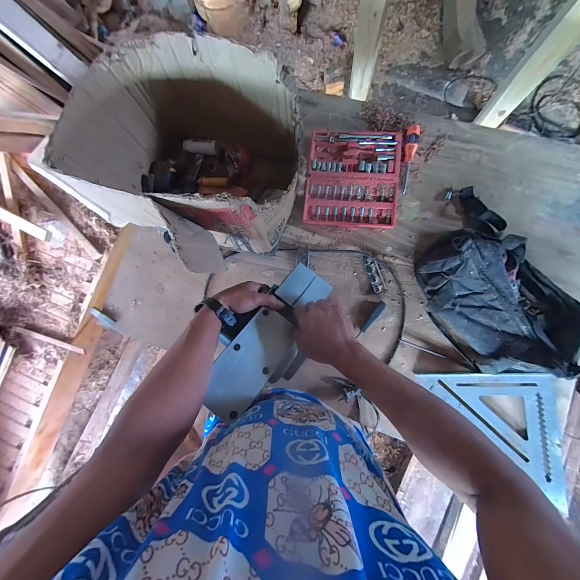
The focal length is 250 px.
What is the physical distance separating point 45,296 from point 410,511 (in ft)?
6.054

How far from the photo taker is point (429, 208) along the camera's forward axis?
2.119 feet

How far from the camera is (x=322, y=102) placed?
71.3cm

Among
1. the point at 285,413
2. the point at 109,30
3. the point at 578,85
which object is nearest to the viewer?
the point at 285,413

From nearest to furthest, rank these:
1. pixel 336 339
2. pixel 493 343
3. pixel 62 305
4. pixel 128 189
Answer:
pixel 336 339 < pixel 493 343 < pixel 128 189 < pixel 62 305

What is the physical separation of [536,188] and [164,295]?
3.332 feet

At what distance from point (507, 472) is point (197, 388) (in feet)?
1.321

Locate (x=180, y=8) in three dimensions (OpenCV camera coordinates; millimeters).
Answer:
(-721, -1856, 1637)

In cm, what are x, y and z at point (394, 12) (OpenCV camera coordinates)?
(61.1, -162.5, 145.4)

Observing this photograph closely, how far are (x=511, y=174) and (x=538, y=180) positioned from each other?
0.210 feet

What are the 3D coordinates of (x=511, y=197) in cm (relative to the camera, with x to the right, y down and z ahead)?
(56.7, -23.7, 63.6)

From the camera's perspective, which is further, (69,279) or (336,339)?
(69,279)

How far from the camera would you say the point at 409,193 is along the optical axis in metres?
0.659

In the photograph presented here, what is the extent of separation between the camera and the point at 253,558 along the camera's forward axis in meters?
0.186

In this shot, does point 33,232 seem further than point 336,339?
Yes

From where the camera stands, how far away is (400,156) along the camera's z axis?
64.7 cm

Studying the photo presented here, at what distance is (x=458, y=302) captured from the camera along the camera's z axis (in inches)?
22.87

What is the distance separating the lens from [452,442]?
316mm

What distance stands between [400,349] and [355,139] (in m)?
0.561

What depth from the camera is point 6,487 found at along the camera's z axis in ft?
3.372

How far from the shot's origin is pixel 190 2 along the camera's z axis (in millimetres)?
1471

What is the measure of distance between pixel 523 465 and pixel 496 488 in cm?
45.7

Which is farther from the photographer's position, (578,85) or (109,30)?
(109,30)
